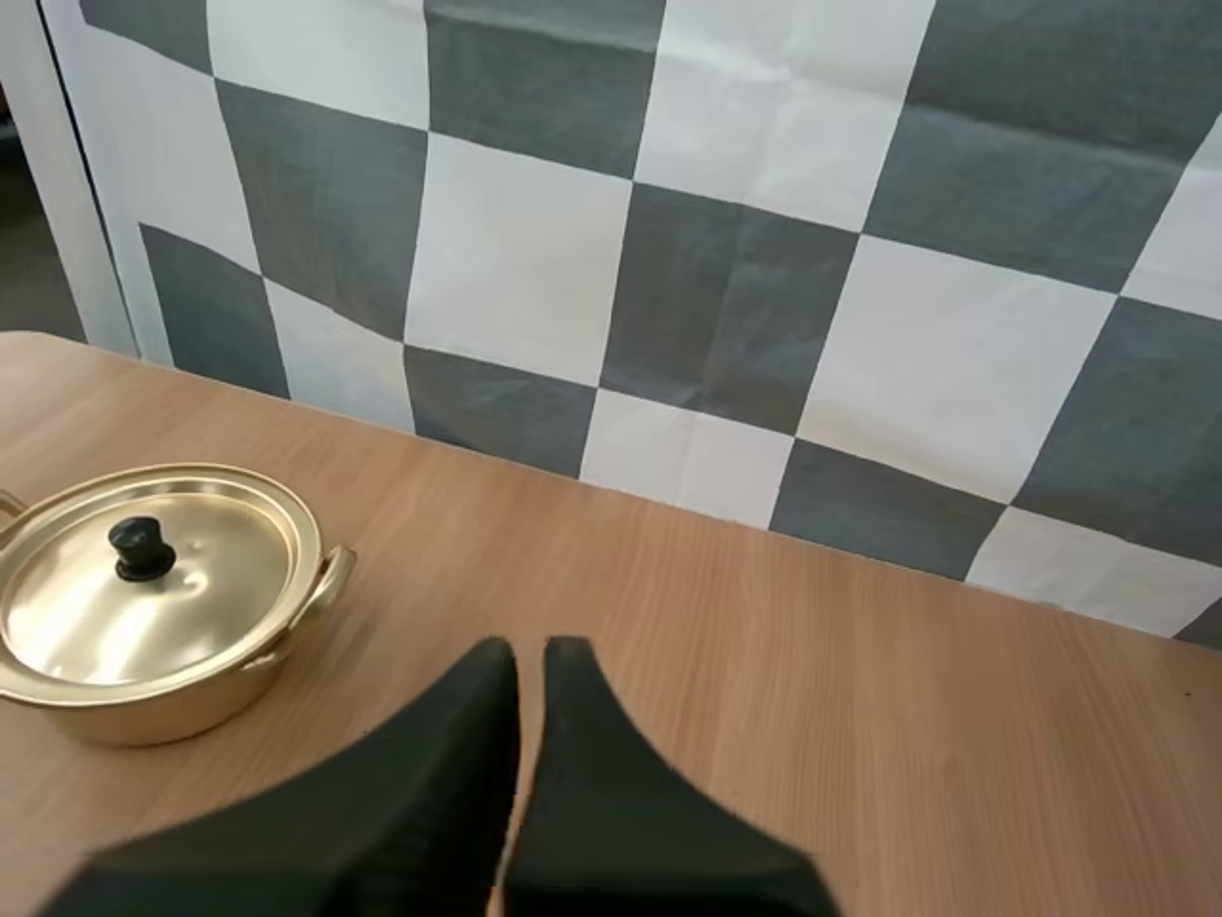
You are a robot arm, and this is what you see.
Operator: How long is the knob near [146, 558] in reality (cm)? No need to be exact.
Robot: 3 cm
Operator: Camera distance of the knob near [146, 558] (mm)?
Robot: 374 mm
